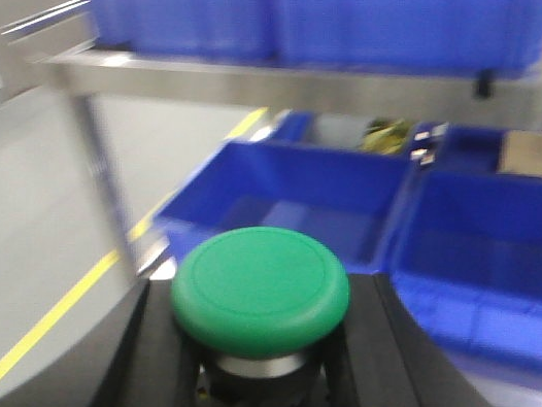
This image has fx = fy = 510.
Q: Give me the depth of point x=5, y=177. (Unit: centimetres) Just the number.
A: 246.4
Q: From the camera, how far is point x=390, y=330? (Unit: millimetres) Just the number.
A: 95
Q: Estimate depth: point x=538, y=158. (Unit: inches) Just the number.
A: 47.0
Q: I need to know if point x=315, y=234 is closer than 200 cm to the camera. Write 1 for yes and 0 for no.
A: 1
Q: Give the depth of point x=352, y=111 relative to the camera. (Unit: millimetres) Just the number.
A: 649
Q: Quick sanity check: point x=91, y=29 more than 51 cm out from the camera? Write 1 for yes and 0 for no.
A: 1
